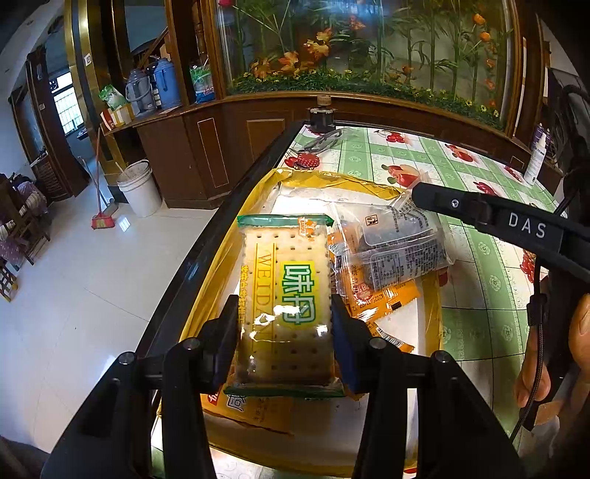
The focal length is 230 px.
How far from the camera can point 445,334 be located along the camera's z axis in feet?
0.531

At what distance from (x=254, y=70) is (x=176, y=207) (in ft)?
3.732

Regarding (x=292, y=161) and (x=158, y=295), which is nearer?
(x=292, y=161)

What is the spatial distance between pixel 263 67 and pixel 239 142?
494 mm

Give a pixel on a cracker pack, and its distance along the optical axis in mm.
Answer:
[284, 280], 113 mm

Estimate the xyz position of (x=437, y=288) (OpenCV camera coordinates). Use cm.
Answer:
(13.0, 3.9, 15.7)

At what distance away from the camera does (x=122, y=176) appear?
1.442 metres

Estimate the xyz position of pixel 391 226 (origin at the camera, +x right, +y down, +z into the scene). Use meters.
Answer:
(0.080, -0.011, 0.155)

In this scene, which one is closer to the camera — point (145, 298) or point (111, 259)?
point (145, 298)

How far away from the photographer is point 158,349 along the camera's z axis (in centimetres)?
17.2

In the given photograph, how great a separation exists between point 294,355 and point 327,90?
125.7 cm

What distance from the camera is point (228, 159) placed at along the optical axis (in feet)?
4.549

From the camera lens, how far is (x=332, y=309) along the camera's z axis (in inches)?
4.10

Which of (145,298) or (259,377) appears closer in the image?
(259,377)

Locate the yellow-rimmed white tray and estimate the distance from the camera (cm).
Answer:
(332, 177), 27.4 cm

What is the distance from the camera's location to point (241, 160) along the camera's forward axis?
138.4 cm

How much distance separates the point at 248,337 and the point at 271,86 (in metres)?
1.300

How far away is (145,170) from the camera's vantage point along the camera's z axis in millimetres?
1406

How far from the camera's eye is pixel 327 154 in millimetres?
410
